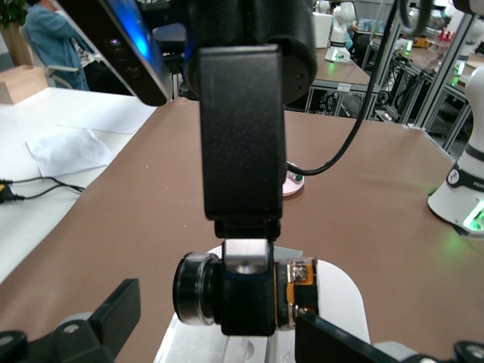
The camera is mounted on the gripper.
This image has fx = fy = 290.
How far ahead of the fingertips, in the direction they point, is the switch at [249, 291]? 0.005 m
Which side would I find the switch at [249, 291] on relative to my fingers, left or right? right
